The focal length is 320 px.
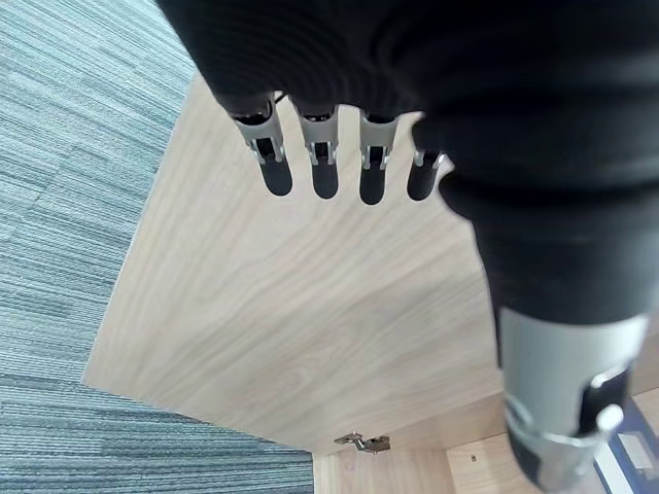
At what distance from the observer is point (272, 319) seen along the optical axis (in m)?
0.312

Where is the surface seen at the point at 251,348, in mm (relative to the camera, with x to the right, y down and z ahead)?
(-92, 90, 348)

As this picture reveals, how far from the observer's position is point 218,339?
34.0 cm

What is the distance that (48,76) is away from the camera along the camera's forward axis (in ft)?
2.397

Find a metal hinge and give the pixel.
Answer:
[360,444]

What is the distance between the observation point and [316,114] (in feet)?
0.427

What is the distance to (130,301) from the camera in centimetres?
30.8

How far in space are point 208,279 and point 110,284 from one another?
40.6 cm

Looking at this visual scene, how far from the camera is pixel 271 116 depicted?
0.359ft

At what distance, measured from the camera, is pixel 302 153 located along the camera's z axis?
202 millimetres

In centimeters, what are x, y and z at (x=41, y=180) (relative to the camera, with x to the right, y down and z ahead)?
(-54.5, -15.7, 59.4)

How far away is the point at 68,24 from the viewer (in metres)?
0.860

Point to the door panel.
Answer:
(289,298)

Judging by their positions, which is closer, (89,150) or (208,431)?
(208,431)

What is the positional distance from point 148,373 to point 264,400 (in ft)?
0.483

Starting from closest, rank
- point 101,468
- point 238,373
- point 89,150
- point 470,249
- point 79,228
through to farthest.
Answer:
point 470,249 → point 238,373 → point 101,468 → point 79,228 → point 89,150

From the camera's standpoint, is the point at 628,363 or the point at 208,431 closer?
the point at 628,363

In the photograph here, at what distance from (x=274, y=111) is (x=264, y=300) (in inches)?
8.18

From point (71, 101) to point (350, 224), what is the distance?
0.865 meters
